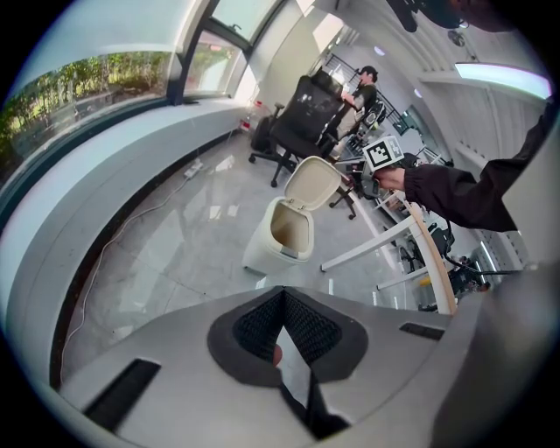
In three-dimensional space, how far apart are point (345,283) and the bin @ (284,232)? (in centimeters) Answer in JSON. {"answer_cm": 77}
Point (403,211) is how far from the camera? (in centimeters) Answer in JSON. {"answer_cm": 307}
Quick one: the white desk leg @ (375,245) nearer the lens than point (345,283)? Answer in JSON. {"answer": true}
